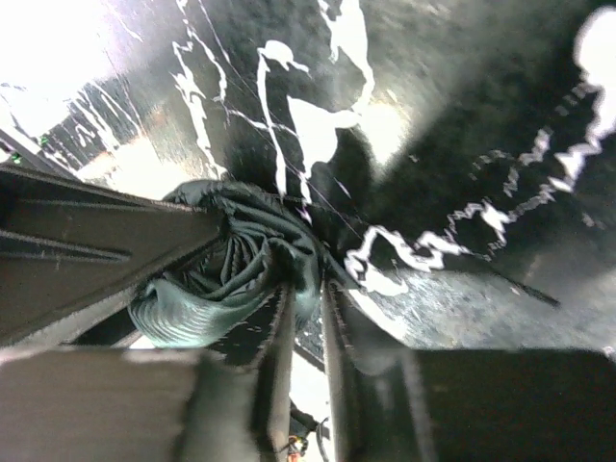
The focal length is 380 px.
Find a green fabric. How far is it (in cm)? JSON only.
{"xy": [189, 307], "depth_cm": 12.0}
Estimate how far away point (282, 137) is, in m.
0.103
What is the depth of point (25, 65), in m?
0.206
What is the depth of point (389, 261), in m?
0.117
